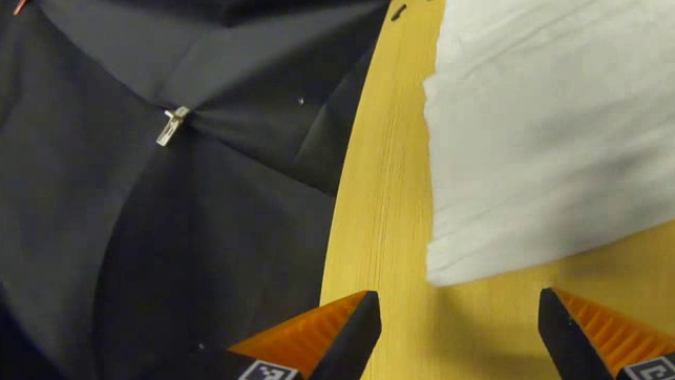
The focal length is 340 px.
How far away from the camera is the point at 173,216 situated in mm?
635

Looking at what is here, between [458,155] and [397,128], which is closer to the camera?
[458,155]

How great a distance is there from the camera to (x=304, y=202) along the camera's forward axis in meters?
0.763

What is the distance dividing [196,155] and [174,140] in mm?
61

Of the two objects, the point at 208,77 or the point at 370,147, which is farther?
the point at 208,77

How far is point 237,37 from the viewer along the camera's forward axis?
648 millimetres

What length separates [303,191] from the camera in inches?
29.83

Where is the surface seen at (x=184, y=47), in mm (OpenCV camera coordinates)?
(-364, -316, 625)

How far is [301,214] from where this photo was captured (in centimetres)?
76.0

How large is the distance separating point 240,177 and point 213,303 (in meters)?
0.312

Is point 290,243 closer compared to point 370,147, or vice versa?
point 370,147

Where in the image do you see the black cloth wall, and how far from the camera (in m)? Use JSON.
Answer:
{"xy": [185, 107], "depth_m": 0.653}

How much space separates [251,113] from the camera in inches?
27.72

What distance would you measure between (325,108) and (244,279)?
1.526 ft

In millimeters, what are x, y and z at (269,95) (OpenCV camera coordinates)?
(-160, -224, 706)

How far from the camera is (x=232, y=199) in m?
0.697

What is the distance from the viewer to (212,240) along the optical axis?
0.672 meters

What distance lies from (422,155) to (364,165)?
102 mm
